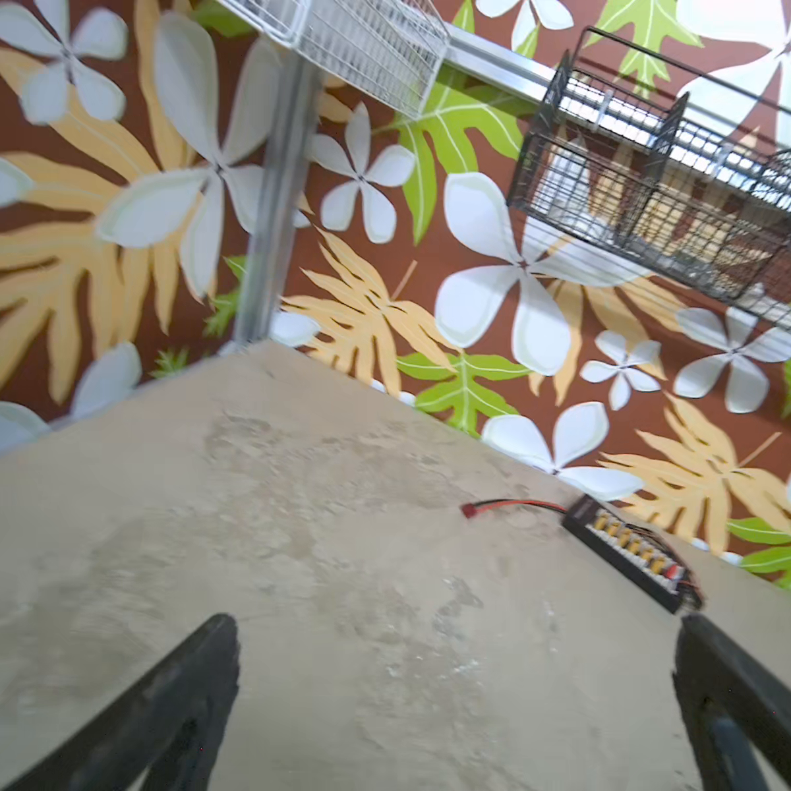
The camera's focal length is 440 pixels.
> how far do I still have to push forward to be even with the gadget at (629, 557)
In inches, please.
11 in.
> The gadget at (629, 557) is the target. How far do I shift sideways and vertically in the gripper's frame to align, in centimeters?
18 cm right and 28 cm down.
